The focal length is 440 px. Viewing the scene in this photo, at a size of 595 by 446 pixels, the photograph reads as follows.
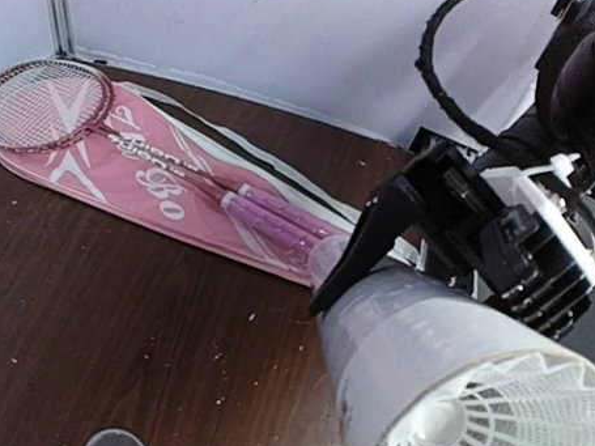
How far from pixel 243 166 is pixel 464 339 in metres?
0.527

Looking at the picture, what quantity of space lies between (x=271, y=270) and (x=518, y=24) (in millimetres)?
504

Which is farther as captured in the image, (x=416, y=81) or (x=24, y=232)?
(x=416, y=81)

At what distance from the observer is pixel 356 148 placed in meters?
0.687

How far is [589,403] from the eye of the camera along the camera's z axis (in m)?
0.081

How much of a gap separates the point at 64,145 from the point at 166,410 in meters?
0.406

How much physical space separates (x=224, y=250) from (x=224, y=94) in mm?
316

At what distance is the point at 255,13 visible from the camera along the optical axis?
662mm

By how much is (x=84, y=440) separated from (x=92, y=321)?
5.18 inches

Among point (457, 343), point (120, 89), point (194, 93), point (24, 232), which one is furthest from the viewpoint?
point (194, 93)

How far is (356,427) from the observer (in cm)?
9.5

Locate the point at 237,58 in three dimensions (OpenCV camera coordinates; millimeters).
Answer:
(-104, -289, 732)

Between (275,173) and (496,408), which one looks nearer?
(496,408)

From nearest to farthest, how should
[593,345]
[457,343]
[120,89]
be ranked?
[457,343] → [593,345] → [120,89]

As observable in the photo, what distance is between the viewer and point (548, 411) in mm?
93

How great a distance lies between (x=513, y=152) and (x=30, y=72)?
76.0 centimetres

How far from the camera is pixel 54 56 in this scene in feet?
2.479

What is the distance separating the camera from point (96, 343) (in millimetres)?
426

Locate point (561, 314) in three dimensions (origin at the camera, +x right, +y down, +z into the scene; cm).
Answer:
(8.0, 2.6, 11.4)

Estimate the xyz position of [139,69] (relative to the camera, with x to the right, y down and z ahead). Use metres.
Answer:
(-0.294, -0.291, 0.760)

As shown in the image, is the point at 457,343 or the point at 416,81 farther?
the point at 416,81

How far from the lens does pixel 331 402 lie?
43.5 cm

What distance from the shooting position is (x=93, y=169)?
566mm
